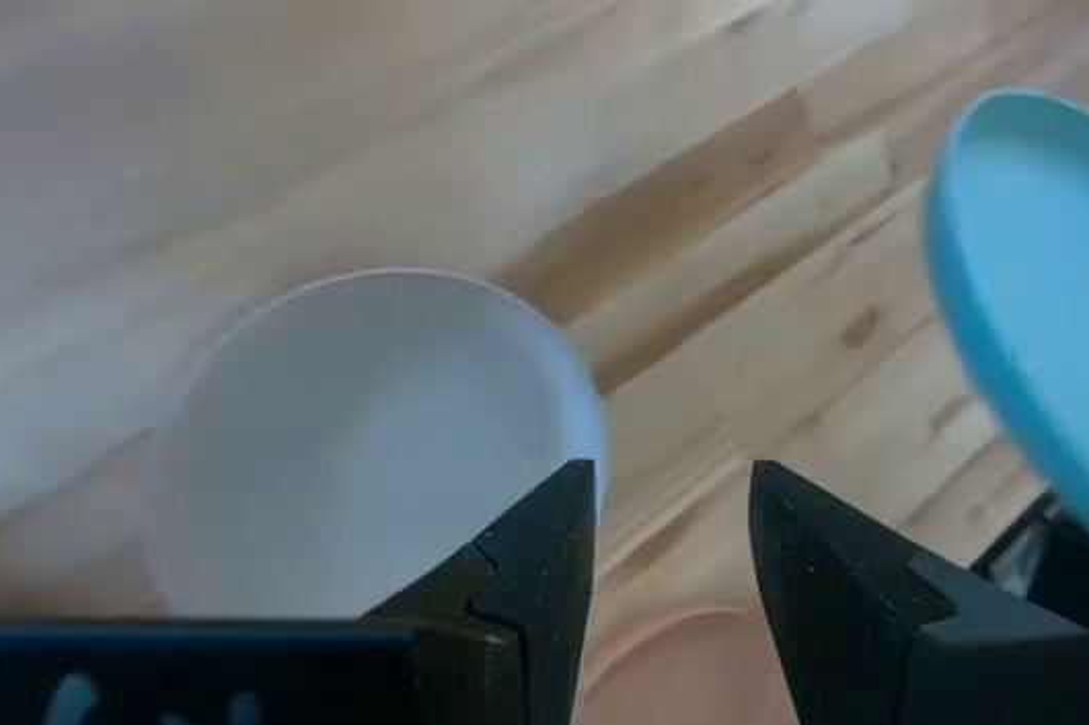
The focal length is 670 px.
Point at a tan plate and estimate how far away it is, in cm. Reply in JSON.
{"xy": [687, 680], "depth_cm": 41.2}
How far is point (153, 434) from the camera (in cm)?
24.9
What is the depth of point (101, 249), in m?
0.230
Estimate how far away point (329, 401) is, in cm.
27.7
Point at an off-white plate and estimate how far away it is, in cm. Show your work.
Position in the image: (391, 401)
Edge pixels: (147, 532), (567, 345)
Size in the image = √((567 - 147)² + (532 - 345)²) = 460 px
Real size ≈ 18.5 cm
Distance from the camera = focal length · real size / size in the image = 670 · 18.5 / 460 = 26.9 cm
